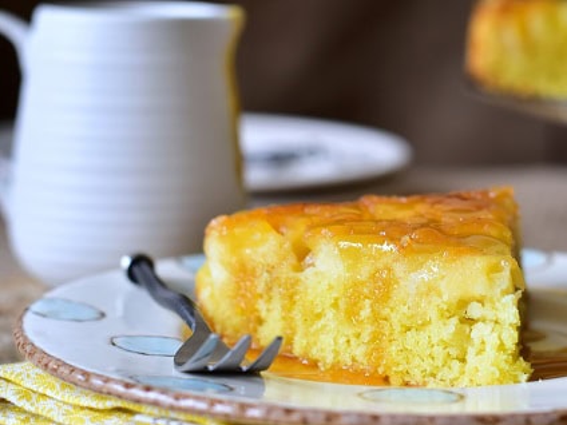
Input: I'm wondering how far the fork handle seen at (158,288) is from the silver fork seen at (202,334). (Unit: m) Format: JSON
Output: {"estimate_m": 0.048}
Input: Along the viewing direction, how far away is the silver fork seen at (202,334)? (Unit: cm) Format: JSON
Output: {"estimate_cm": 50.2}
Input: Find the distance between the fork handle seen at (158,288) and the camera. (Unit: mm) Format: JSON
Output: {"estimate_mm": 544}
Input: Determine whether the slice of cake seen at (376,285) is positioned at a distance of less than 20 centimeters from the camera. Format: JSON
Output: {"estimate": false}
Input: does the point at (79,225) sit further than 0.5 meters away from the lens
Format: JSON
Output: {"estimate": true}
